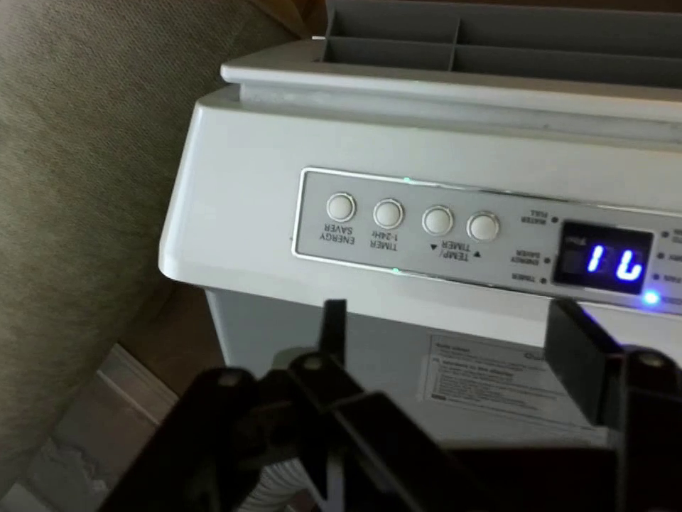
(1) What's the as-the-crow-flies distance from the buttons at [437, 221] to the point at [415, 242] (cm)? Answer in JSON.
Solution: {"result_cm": 1.5}
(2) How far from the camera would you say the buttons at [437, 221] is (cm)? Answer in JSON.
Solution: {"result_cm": 26.3}
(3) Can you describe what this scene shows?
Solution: A white household appliance with a control panel on top stands beside something covered in beige-green fabric, and the panel appears upside down in the view. Dark gripper fingers reach in from the bottom of the photo. A ribbed white hose and part of the floor are visible near the lower left.
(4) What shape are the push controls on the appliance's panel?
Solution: They are round.
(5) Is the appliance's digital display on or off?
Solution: The display is on, with glowing blue-white characters.
